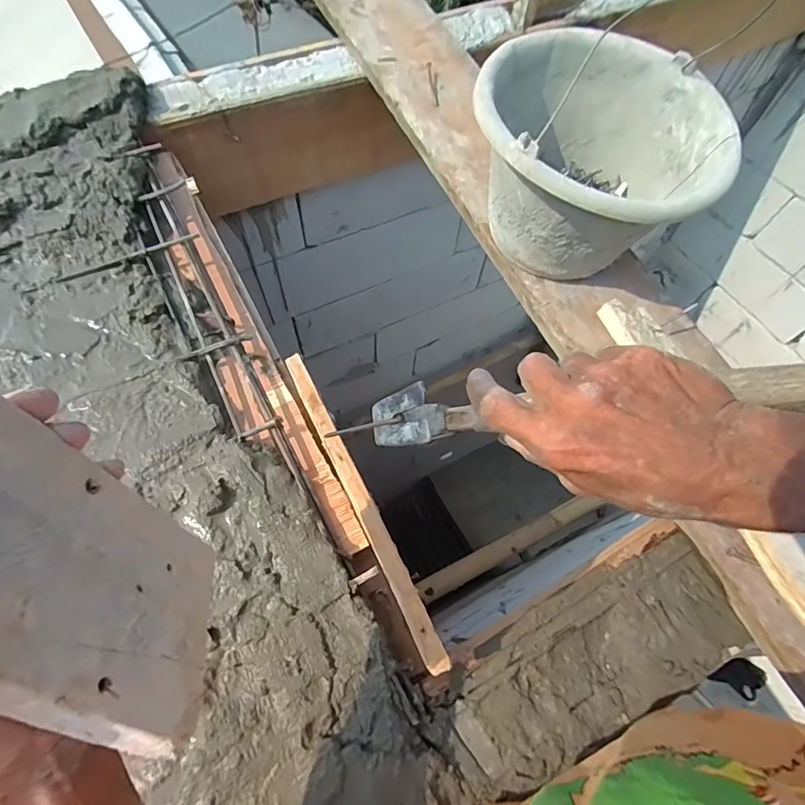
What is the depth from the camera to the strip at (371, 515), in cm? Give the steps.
Edges: (290, 356), (443, 673)
Real size parallel to the image plane ~ 31.0 cm
Apparent size = sqrt((443 - 290)**2 + (673 - 356)**2) = 352 px
Focal length ~ 460 px
Distance from the camera = focal length * real size / apparent size = 460 * 31.0 / 352 = 40.5 cm
